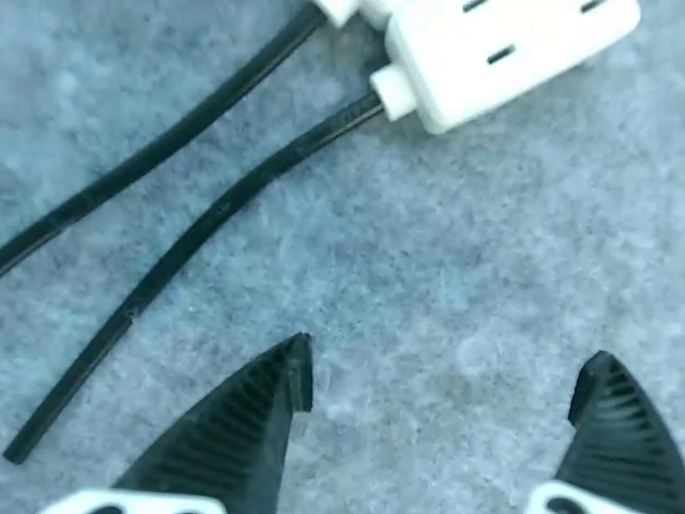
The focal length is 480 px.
The spot at column 375, row 121 is at a depth of 121 millimetres.
Looking through the camera, the spot at column 174, row 443 is about 87 millimetres away.
From the lens, the spot at column 613, row 77 is about 120 millimetres away.
The distance from the camera to the spot at column 620, row 122 comes out to 121 millimetres.
The spot at column 31, row 395 has a depth from the camera of 124 millimetres.
The spot at column 498, row 141 sits 121 millimetres from the camera.
The real-world distance between the spot at column 125, row 390 and the spot at column 613, row 77 is approximately 146 millimetres.
